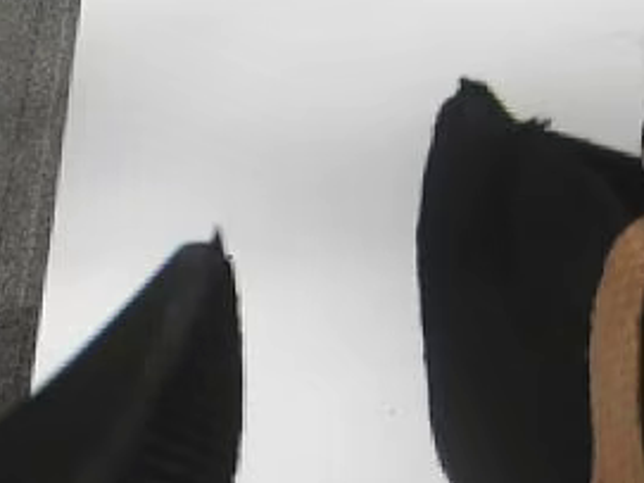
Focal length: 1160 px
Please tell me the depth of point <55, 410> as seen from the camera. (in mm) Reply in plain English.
The depth at point <55, 410> is 90 millimeters.
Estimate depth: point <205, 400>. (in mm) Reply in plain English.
The distance between the lens and point <205, 400> is 109 millimeters.
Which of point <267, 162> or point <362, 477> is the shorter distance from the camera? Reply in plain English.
Of point <267, 162> and point <362, 477>, the camera is closer to point <362, 477>.
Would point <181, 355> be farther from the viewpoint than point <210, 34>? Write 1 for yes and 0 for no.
0
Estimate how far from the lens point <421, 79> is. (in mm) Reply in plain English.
In camera coordinates, point <421, 79> has a depth of 387 millimeters.
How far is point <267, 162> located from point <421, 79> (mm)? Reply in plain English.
The Euclidean distance from point <267, 162> to point <421, 79> measures 58 millimeters.
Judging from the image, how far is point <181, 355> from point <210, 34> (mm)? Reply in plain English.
The distance from point <181, 355> to point <210, 34> is 335 millimeters.
